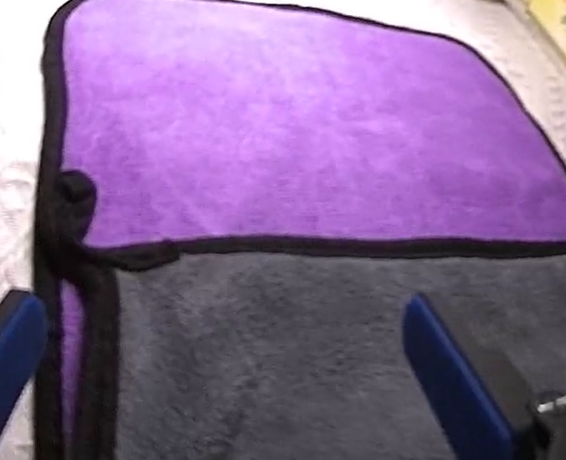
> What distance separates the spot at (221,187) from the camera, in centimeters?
19.8
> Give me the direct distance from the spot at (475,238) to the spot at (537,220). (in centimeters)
5.6
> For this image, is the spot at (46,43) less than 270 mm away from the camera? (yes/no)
yes
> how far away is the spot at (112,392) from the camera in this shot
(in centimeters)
12.2
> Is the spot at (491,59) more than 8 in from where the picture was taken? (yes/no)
yes
